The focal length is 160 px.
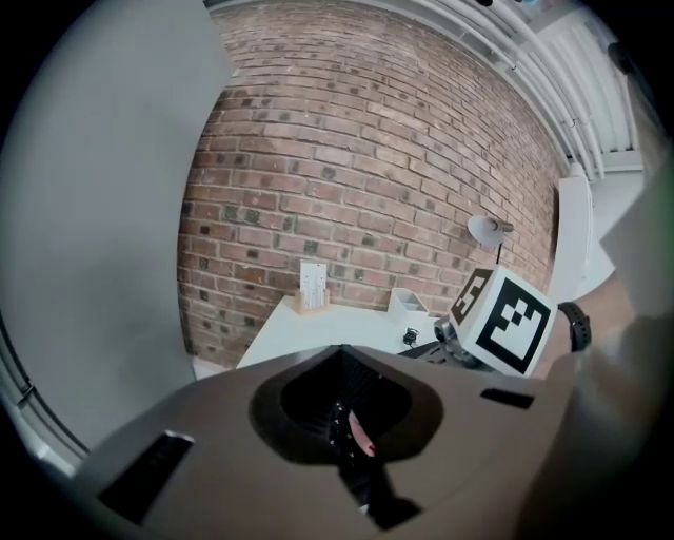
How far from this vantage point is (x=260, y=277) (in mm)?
478

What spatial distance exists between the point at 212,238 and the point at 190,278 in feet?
0.588

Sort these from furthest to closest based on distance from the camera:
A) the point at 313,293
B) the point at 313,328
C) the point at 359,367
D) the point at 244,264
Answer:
the point at 244,264 > the point at 313,293 > the point at 313,328 > the point at 359,367

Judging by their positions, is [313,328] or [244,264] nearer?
[313,328]

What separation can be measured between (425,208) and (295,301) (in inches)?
20.42

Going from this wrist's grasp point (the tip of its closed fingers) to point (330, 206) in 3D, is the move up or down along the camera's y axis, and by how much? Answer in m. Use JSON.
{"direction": "up", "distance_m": 0.244}

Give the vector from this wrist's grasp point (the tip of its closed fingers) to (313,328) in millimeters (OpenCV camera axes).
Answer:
(-63, 82, 238)

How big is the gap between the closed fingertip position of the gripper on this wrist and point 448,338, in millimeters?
99

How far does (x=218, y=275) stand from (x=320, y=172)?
18.49 inches

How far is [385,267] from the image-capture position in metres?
0.516

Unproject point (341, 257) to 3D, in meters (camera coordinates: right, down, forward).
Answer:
(0.013, -0.036, 0.495)

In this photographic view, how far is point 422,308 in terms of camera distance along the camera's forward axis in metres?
0.460

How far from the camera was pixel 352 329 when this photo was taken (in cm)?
38.0

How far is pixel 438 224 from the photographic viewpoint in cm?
50.6

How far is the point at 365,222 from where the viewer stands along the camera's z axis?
480 millimetres

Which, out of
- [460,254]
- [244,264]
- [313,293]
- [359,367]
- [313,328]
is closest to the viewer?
[359,367]

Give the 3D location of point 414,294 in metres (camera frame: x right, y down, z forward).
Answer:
(0.269, 0.089, 0.521)

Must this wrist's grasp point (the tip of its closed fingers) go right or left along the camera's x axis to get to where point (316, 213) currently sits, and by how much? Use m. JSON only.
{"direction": "left", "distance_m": 0.071}

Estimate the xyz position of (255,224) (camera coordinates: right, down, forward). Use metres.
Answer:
(-0.251, -0.138, 0.445)

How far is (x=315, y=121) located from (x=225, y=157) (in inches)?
12.19

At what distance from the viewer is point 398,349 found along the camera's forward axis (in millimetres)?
321

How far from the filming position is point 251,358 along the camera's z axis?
215 mm

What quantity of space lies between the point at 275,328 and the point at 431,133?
0.806 m

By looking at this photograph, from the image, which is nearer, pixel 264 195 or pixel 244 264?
pixel 264 195

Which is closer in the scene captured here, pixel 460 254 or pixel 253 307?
pixel 253 307

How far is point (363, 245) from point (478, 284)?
0.402 m

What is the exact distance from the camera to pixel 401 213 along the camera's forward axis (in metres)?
0.486
